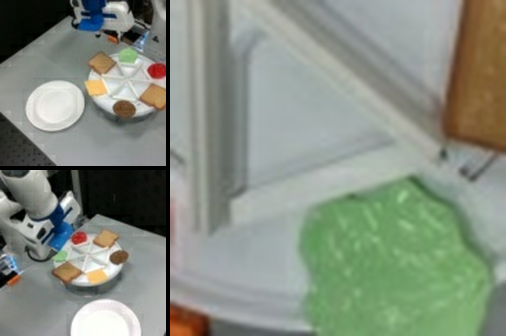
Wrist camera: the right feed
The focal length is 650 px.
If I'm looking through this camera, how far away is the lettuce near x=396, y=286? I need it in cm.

Roughly 22.0 centimeters.

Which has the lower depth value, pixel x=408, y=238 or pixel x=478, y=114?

Pixel x=478, y=114.

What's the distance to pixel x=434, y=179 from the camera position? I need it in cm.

Roughly 21.1 centimeters.

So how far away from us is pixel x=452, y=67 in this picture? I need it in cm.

Roughly 18.3 centimeters.

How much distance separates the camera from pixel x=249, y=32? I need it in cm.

Roughly 21.0 centimeters.

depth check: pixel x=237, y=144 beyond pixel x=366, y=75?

Yes.

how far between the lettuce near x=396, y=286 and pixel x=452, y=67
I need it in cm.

Roughly 7.9 centimeters.

